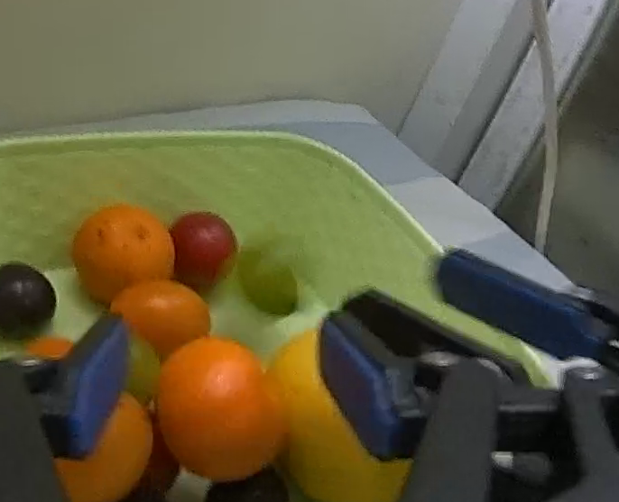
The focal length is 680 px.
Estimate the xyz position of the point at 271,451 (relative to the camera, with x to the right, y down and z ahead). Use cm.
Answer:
(-0.9, 5.4, 17.6)

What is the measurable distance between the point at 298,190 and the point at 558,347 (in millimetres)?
150

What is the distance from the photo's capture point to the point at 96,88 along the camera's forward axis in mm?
348

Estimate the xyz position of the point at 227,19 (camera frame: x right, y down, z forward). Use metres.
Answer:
(-0.046, -0.134, 0.370)

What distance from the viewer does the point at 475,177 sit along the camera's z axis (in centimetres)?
56.5

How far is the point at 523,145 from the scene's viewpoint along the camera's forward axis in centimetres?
52.7

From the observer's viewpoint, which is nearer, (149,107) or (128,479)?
(128,479)

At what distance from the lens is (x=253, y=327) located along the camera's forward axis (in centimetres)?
26.9

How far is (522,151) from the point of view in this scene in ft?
1.74

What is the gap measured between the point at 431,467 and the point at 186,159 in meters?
0.21

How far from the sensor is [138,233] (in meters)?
0.24

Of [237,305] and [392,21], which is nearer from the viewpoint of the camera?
[237,305]

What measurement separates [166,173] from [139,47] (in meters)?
0.12

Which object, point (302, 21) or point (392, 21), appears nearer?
point (302, 21)

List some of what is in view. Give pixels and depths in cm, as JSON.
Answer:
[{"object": "green tray", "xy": [127, 158], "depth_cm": 25.4}]

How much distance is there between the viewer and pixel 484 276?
0.634ft

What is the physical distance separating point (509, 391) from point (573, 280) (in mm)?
485

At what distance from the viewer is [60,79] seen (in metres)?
0.33
